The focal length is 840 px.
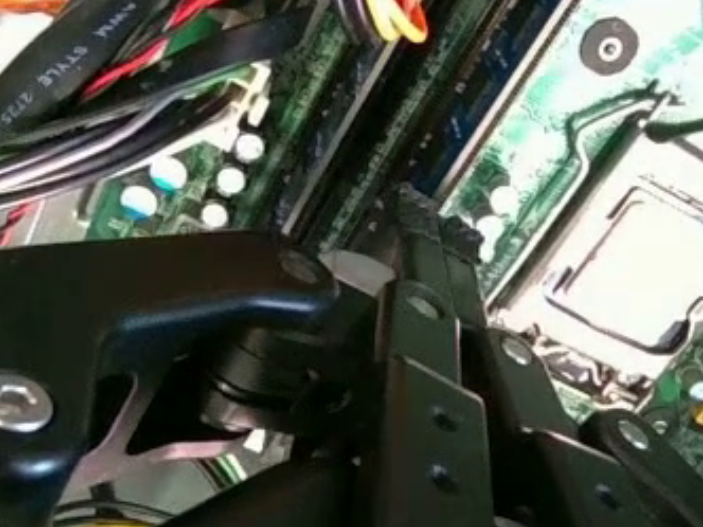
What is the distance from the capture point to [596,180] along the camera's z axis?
18.6cm

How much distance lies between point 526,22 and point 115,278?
4.05 inches

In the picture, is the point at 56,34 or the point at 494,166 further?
the point at 494,166

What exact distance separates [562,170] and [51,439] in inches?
5.55

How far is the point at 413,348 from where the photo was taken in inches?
4.25

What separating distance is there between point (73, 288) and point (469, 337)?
6.0 cm

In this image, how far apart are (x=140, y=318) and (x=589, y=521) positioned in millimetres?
52

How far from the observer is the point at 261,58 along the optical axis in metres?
0.131

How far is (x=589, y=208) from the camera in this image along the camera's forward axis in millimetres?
187

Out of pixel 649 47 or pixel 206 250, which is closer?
pixel 206 250

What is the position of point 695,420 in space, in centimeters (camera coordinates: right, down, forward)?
(9.1, 4.1, 21.9)

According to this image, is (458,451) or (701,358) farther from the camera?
(701,358)

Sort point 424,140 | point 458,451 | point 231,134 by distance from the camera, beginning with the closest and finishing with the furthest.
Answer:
point 458,451 → point 231,134 → point 424,140

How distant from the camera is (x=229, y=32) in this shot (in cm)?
12.8

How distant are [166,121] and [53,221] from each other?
0.252 feet

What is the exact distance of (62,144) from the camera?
12.4 cm

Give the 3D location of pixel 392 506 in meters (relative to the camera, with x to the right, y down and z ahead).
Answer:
(0.004, 0.022, 0.076)

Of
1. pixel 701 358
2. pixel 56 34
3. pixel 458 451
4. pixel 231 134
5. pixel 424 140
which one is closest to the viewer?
pixel 458 451

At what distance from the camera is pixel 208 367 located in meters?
0.108

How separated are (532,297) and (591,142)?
0.038 meters

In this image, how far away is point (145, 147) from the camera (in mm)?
134

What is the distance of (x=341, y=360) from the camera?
0.109 meters

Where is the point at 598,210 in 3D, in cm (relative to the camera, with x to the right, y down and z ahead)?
(5.5, -1.2, 18.7)
